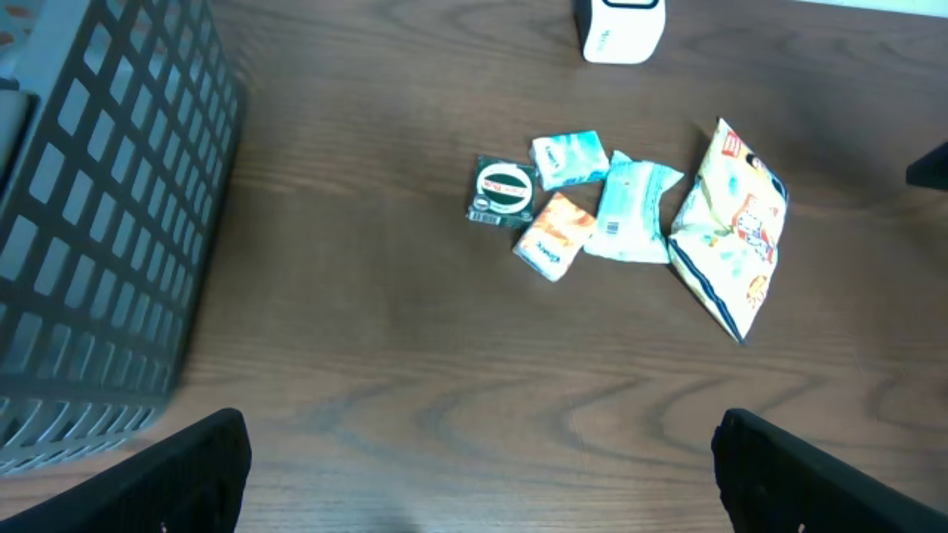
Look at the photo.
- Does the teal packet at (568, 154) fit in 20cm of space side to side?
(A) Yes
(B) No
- (A)
